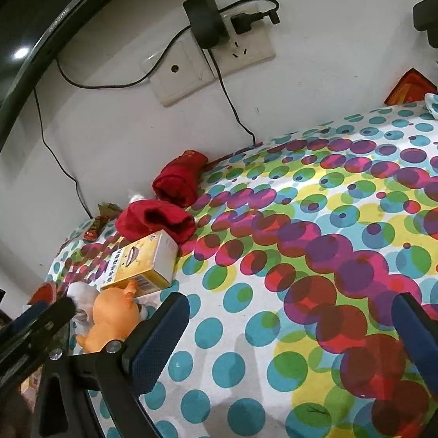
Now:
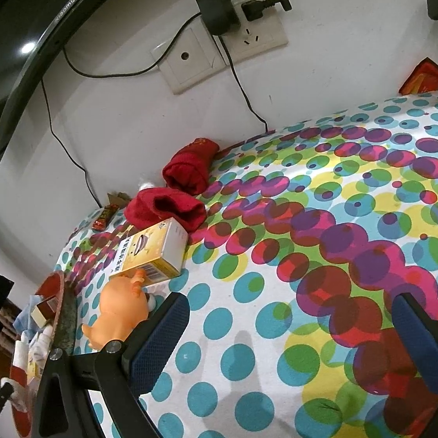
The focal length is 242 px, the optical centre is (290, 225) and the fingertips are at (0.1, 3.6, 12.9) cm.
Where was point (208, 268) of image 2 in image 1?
[198, 279]
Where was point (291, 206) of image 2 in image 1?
[278, 218]
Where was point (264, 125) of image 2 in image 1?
[252, 137]
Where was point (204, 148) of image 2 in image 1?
[193, 161]
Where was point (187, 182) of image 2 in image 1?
[176, 194]
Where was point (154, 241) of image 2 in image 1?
[145, 253]
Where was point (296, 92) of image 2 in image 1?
[283, 105]
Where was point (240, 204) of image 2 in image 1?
[229, 216]
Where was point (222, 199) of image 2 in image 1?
[211, 211]
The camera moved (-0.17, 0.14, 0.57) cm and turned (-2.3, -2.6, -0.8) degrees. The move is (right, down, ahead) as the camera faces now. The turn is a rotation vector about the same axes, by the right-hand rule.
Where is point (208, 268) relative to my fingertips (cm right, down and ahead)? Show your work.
Match in image 1: (198, 279)
Lens distortion: small
Without the rotation = (198, 279) rotated by (2.3, 2.6, 0.8) degrees = (210, 267)
Shift in x = 210 - 208 = 2 px, too small to triangulate
Depth by eye ≈ 19.2 cm
Right of the camera ≈ -6.8 cm
Down from the camera ≈ 3.6 cm
Offset = (right, down, depth) - fingertips = (-6.8, 3.6, 19.2) - (0.1, 3.6, 12.9) = (-6.9, 0.0, 6.3) cm
Between the fingers? no
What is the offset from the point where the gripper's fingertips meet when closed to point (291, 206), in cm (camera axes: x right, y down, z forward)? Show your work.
Match in image 1: (278, 218)
Lens distortion: small
Without the rotation = (278, 218) rotated by (2.3, 2.6, 0.8) degrees = (289, 208)
Shift in x = 289 - 291 = -2 px, too small to triangulate
Depth by eye ≈ 20.7 cm
Right of the camera = (x - centre x) * depth / focal length = (291 - 290) * 20.7 / 242 = 0.1 cm
Down from the camera = (y - centre y) * depth / focal length = (206 - 225) * 20.7 / 242 = -1.6 cm
Offset = (right, down, depth) - fingertips = (0.1, -1.6, 20.7) - (0.1, 3.6, 12.9) = (0.0, -5.2, 7.8) cm
Between the fingers? no
